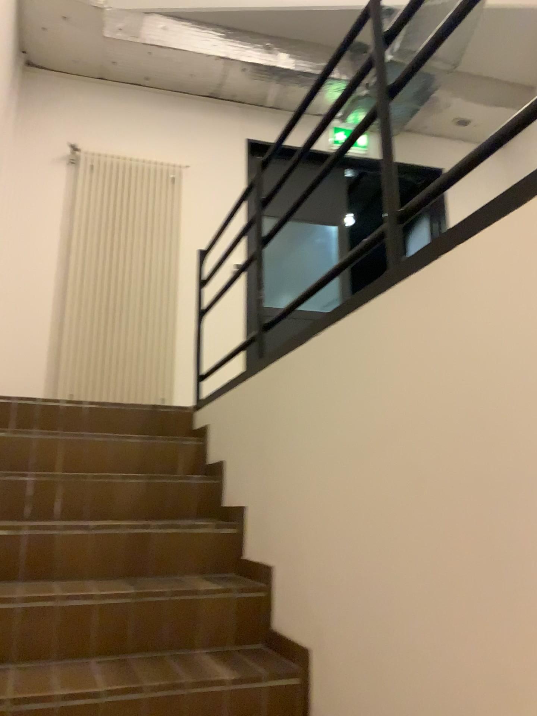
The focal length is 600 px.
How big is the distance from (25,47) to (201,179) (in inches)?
62.0

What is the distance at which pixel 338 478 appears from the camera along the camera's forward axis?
5.04 feet

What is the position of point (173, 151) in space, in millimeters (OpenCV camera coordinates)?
(-745, -1579, 4734)

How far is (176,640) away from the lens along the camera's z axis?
182cm

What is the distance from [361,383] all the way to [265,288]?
10.2 ft

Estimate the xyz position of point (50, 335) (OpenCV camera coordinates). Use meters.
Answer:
(-1.49, -0.10, 4.11)

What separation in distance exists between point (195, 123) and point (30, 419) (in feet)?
10.1

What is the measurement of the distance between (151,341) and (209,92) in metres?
2.24

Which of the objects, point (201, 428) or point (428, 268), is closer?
point (428, 268)

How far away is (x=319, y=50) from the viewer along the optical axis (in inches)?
180

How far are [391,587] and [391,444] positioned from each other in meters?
0.30

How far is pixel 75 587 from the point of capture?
1.77 m

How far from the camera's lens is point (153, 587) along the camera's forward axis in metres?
1.82

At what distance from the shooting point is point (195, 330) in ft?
10.5

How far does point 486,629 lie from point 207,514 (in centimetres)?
152

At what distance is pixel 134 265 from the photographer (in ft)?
14.4

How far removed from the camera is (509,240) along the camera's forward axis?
42.6 inches

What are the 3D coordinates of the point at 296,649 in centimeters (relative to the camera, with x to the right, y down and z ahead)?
(8, 82, 165)

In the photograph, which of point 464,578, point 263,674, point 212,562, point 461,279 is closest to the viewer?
point 464,578

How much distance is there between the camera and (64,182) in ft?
14.6

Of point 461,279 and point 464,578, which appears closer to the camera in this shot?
point 464,578

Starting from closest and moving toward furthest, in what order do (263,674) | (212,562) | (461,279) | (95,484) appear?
1. (461,279)
2. (263,674)
3. (212,562)
4. (95,484)

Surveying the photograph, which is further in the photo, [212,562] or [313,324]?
[212,562]
